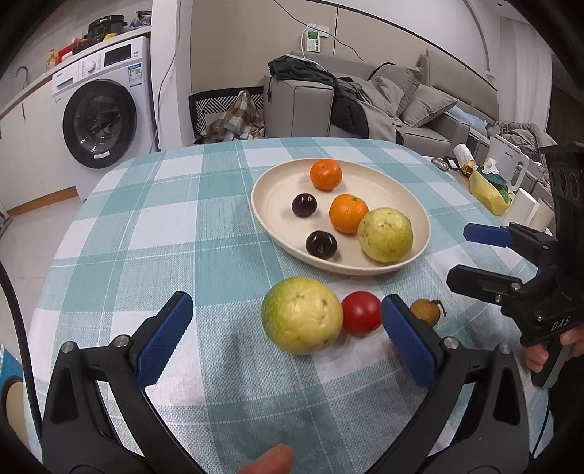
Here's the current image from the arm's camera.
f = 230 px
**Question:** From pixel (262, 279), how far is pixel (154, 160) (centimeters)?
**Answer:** 31.9cm

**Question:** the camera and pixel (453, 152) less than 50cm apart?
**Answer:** no

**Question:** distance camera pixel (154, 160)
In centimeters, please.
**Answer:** 34.4cm

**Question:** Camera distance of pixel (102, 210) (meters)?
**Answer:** 0.231m

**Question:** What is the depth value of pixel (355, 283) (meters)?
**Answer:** 0.181m

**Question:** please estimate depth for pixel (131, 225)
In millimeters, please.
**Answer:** 216mm

